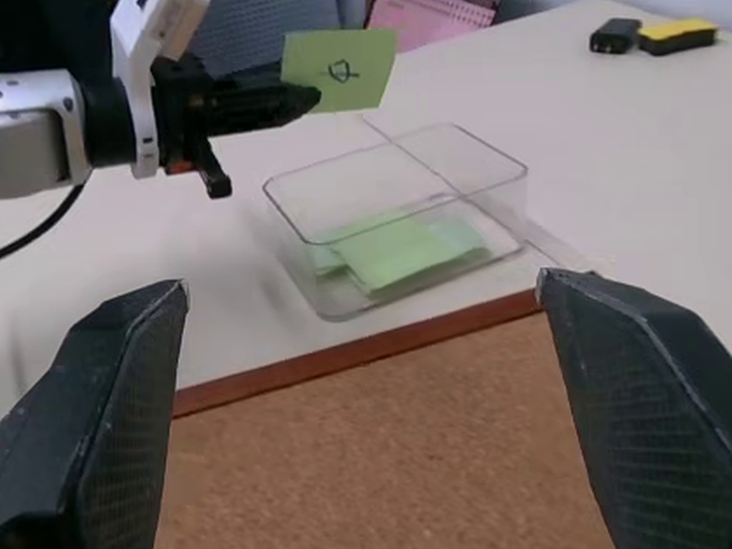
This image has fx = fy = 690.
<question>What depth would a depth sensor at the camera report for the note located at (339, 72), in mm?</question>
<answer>404 mm.</answer>
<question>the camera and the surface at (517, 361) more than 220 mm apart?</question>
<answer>Yes.</answer>
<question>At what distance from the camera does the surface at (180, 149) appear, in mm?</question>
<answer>358 mm.</answer>
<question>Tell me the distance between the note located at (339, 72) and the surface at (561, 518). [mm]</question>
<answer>263 mm.</answer>
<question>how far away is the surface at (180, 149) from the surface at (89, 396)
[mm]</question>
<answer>311 mm.</answer>
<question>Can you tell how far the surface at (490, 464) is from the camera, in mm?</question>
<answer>300 mm.</answer>
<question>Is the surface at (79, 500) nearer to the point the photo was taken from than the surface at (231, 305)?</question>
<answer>Yes.</answer>
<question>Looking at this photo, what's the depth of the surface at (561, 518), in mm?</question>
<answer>277 mm.</answer>
